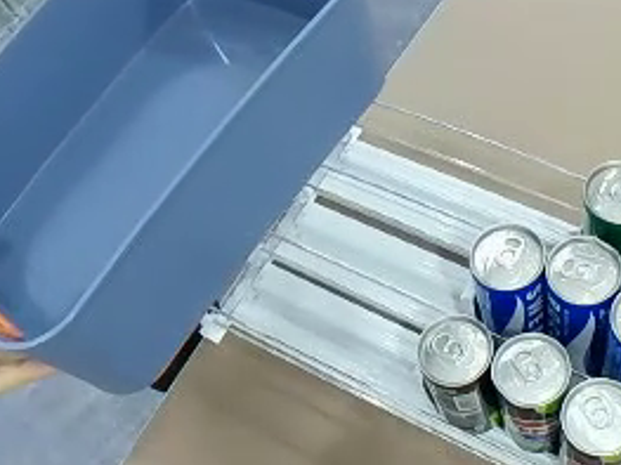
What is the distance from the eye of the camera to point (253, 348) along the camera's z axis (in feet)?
2.385

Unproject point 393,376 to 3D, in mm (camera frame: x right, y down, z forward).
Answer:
(66, 116, 675)

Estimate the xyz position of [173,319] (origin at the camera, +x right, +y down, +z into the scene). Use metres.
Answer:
(-0.081, 0.050, 0.495)

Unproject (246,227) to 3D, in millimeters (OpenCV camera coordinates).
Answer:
(-39, -3, 513)

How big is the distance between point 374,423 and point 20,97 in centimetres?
36.8

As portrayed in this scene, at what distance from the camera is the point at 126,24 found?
2.041 ft

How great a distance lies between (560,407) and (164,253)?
273 millimetres

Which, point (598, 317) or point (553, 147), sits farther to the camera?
point (553, 147)

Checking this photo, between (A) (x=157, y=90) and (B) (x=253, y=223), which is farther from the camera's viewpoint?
(A) (x=157, y=90)

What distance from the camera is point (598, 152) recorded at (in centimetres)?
73.5

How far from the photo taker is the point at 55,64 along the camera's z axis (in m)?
0.588

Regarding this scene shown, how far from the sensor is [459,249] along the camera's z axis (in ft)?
2.356

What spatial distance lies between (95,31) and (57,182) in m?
0.113

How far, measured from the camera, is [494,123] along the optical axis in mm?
778

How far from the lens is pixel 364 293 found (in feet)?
2.362

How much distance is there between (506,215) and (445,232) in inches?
2.18

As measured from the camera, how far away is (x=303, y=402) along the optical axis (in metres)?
0.691

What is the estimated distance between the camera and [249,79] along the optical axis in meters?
0.604

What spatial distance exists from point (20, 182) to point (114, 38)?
0.416ft

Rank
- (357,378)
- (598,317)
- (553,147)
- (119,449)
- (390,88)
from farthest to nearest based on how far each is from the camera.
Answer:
(119,449)
(390,88)
(553,147)
(357,378)
(598,317)

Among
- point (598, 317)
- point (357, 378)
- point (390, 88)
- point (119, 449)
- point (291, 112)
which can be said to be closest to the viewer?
point (291, 112)

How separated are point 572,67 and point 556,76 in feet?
0.066

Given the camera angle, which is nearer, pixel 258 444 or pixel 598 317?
pixel 598 317
